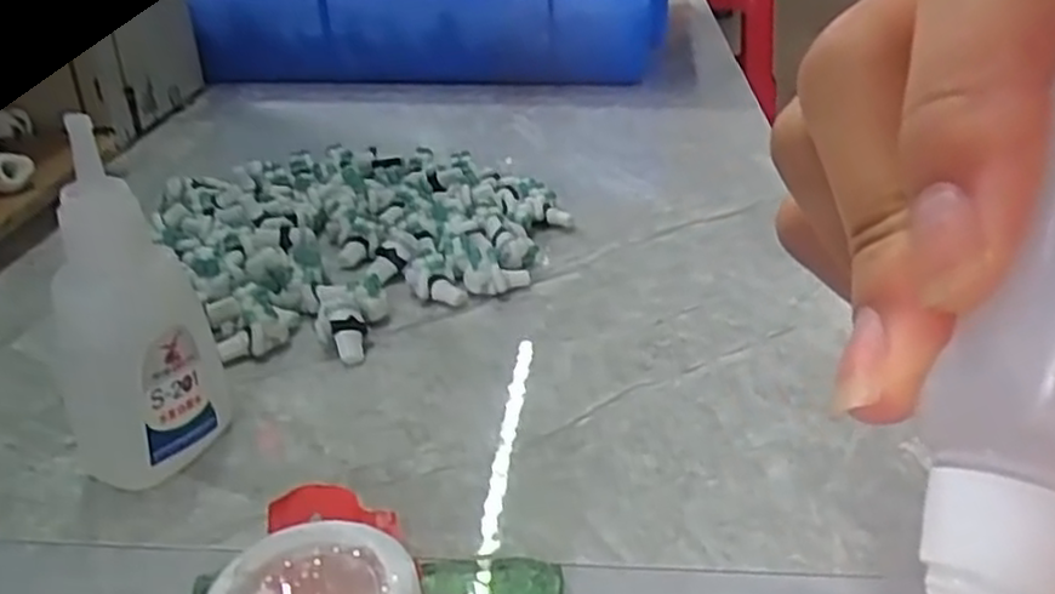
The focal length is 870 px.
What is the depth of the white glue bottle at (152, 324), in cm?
18.4
